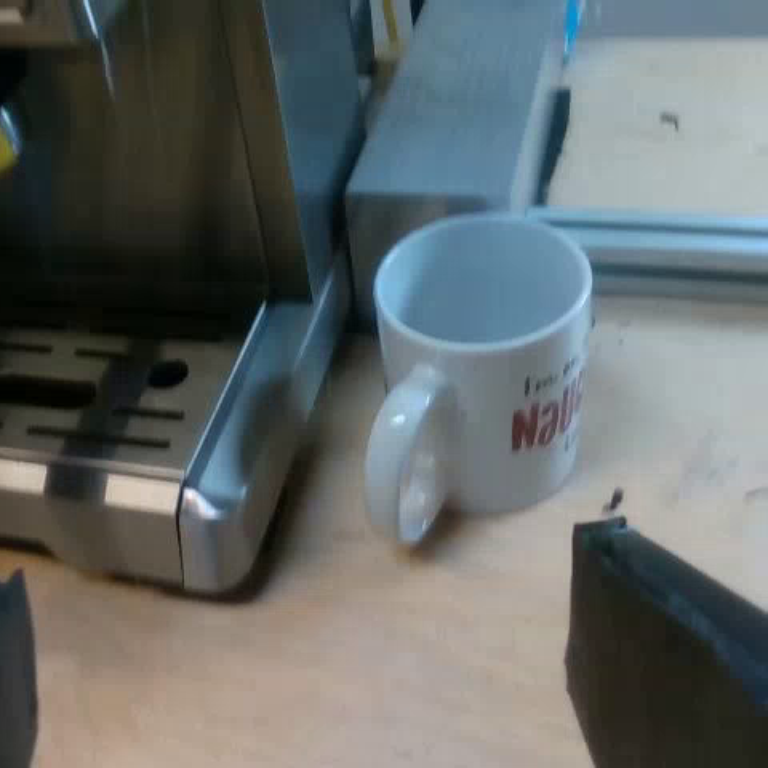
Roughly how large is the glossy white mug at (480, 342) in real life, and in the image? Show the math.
True size ≈ 12.4 cm
Endpoints: (472, 513), (487, 214)
Apparent size = √((487 - 472)² + (513 - 214)²) = 299 px
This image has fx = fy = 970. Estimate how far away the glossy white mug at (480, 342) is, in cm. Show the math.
Depth = focal length × true size / apparent size = 970 × 12.4 / 299 = 40.2 cm
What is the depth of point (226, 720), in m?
0.370
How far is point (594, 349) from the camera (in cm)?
47.4
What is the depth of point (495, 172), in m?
0.448
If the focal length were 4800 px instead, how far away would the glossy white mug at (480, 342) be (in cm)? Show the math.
Depth = focal length × true size / apparent size = 4800 × 12.4 / 299 = 199.1 cm
